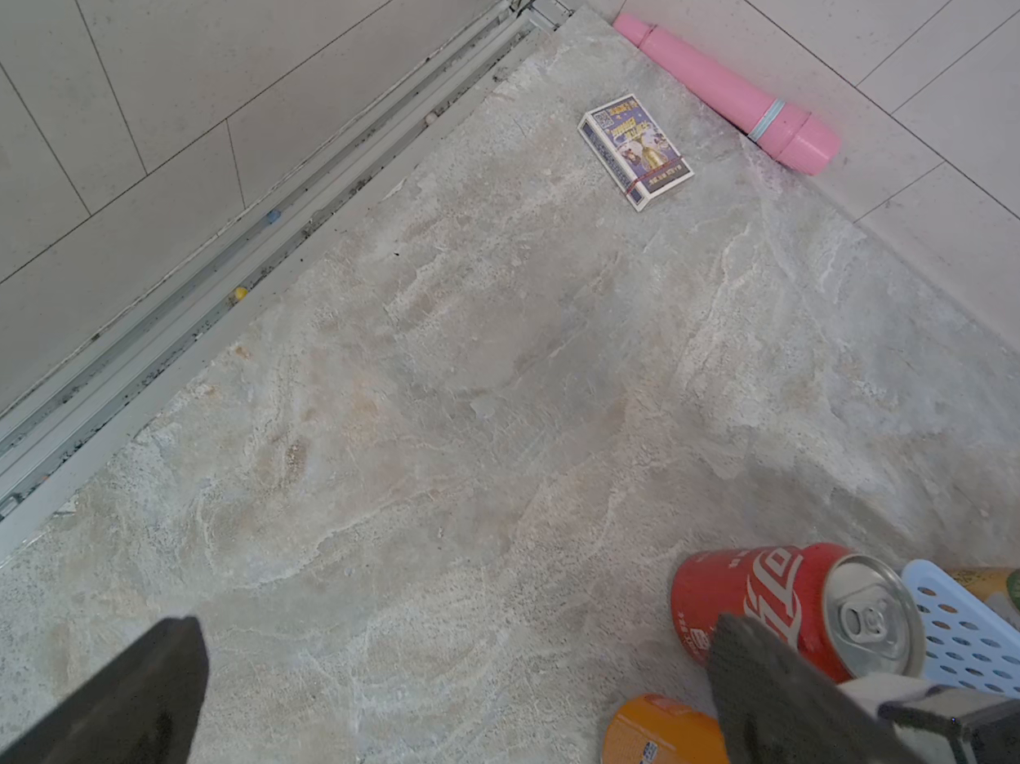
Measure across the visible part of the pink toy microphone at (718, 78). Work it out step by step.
True size ≈ 20.0 cm
Edge pixels: (650, 25), (827, 163)
Size in the image = √((827 − 650)² + (163 − 25)²) = 224 px
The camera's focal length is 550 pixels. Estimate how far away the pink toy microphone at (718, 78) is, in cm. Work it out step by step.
Distance = focal length × true size / size in the image = 550 × 20.0 / 224 = 49.1 cm
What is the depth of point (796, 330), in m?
0.442
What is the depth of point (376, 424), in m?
0.331
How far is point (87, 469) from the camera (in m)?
0.286
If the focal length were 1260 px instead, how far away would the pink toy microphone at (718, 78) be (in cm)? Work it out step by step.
Distance = focal length × true size / size in the image = 1260 × 20.0 / 224 = 112.5 cm
